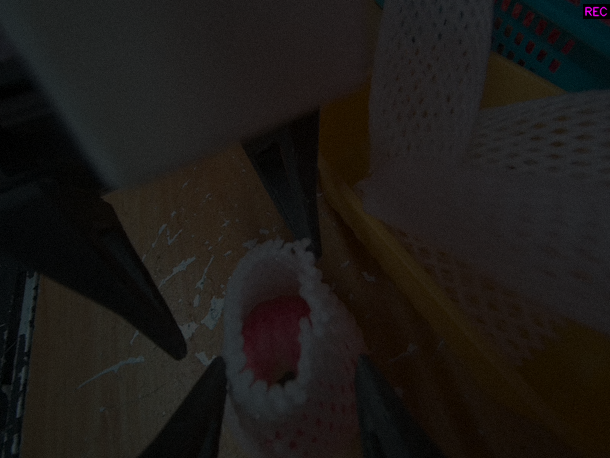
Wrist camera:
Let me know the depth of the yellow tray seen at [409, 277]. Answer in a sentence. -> The z-distance from the camera to the yellow tray seen at [409, 277] is 15.0 centimetres.
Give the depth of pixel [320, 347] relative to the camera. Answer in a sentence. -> From the lens, pixel [320, 347] is about 9.7 centimetres away.
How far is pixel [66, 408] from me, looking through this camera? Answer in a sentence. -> From the viewpoint of this photo, pixel [66, 408] is 17.6 centimetres away.
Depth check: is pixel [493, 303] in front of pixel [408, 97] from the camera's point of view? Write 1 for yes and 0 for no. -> 1
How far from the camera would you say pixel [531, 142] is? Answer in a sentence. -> Relative to the camera, pixel [531, 142] sits at a depth of 15.4 centimetres.
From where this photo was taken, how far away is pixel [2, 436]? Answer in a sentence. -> Looking through the camera, pixel [2, 436] is about 17.3 centimetres away.
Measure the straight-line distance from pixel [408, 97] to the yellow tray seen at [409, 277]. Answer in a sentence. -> distance from pixel [408, 97] to the yellow tray seen at [409, 277] is roughly 10.7 centimetres
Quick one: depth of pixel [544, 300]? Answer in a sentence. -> Relative to the camera, pixel [544, 300] sits at a depth of 11.3 centimetres.
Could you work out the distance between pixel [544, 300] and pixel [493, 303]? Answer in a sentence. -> A straight line from pixel [544, 300] to pixel [493, 303] would be 3.5 centimetres long.
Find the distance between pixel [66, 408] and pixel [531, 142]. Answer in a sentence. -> Pixel [66, 408] and pixel [531, 142] sit about 34.5 centimetres from each other.
